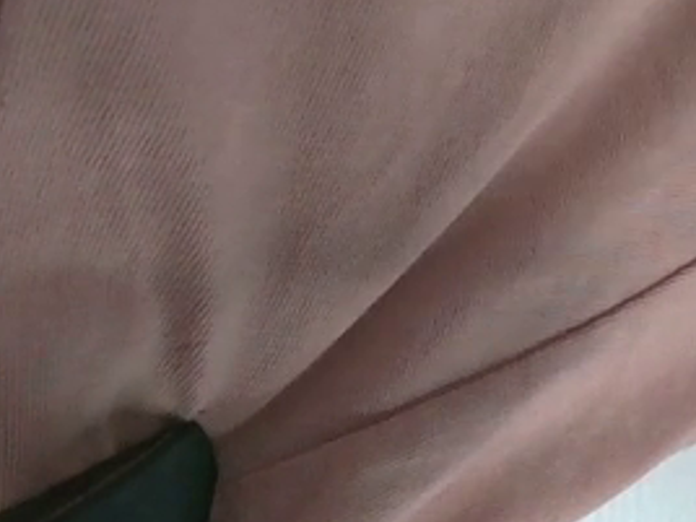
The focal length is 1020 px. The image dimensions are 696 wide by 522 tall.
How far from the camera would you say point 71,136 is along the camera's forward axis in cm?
12.1

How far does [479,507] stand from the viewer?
0.589ft

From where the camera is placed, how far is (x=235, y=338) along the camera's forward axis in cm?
14.0

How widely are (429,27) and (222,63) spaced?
0.030m

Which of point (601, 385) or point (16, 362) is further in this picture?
point (601, 385)

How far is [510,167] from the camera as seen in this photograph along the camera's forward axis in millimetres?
157

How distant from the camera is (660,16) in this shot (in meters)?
0.165

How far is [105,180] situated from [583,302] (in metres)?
0.085

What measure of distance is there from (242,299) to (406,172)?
1.14 inches

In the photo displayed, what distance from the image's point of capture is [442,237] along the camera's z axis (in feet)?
0.511

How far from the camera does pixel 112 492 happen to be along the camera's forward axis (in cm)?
12.1

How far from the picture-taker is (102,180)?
0.407 ft

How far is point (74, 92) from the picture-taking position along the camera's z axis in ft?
0.393

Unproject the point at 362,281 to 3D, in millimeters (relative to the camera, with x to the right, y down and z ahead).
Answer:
(2, 3, 147)

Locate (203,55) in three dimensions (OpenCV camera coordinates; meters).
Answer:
(-0.017, -0.024, 0.126)

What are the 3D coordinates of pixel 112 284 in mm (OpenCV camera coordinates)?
(-29, 3, 129)

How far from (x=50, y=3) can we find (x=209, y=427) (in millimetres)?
59

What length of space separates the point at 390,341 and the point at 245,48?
0.050 meters

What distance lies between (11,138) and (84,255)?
16 mm

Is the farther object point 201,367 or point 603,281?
point 603,281
